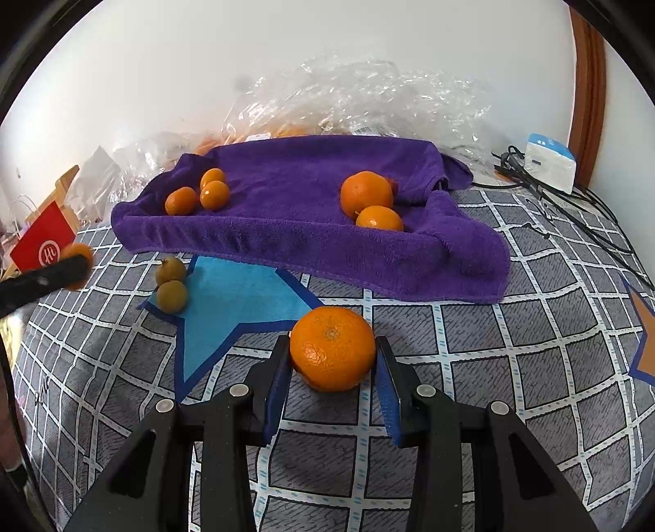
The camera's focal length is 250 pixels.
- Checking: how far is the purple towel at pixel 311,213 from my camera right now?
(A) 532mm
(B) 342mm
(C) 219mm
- (C) 219mm
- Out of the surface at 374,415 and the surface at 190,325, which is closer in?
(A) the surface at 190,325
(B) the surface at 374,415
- (B) the surface at 374,415
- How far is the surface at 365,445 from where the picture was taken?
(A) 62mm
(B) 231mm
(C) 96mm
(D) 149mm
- (C) 96mm
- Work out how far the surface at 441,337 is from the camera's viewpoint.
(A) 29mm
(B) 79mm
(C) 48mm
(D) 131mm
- (D) 131mm
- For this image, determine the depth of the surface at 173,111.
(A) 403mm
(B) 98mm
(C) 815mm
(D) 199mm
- (A) 403mm
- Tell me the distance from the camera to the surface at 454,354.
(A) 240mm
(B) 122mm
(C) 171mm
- (B) 122mm
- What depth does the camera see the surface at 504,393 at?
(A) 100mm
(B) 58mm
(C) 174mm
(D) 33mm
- (A) 100mm
